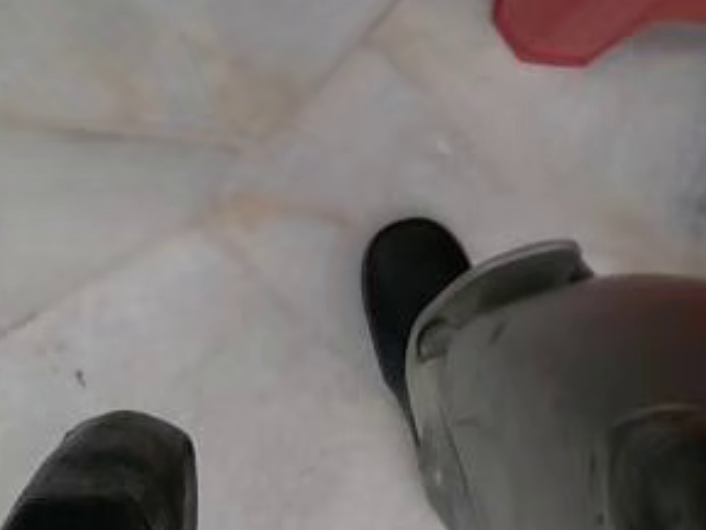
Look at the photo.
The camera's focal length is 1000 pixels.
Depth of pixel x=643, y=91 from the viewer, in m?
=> 0.628 metres.
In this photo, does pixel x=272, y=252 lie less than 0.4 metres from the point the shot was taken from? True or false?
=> False.
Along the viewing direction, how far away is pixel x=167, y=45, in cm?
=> 62.2 centimetres.
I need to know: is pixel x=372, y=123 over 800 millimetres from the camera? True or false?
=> False.
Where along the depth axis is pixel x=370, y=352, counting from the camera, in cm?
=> 62.8 centimetres.
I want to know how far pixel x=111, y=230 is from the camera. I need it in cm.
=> 62.4 centimetres.
